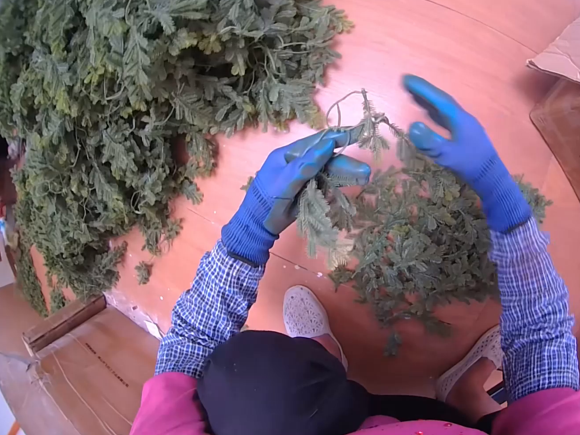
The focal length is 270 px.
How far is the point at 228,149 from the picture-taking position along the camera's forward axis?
0.558m

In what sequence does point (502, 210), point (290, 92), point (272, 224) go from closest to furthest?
point (502, 210), point (272, 224), point (290, 92)

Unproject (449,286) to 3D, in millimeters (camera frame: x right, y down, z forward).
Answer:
(255, 118, 382)

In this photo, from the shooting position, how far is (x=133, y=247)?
29.56 inches

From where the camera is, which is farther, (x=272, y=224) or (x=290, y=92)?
(x=290, y=92)

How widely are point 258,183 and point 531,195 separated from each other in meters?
0.477

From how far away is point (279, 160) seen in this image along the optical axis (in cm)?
29.4

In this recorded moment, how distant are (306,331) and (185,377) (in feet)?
1.078

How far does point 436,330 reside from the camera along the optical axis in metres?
0.473

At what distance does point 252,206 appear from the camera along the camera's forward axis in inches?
11.55

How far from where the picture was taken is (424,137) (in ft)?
0.726

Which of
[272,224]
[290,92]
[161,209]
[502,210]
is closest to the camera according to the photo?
[502,210]

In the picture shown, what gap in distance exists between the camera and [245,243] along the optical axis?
0.306 meters

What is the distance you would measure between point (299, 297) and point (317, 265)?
2.98 inches

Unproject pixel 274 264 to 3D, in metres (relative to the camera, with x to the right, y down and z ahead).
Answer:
(-0.034, 0.098, 0.572)

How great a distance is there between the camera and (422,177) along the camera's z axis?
403 mm

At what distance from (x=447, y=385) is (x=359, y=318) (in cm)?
26.3

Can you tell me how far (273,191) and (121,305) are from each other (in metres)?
0.948

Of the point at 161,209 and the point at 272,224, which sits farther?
the point at 161,209

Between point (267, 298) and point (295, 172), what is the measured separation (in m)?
0.405

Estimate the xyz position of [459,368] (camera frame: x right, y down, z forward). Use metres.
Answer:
(0.348, 0.341, 0.441)

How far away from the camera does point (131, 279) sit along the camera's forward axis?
0.786m

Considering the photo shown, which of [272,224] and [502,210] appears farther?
[272,224]
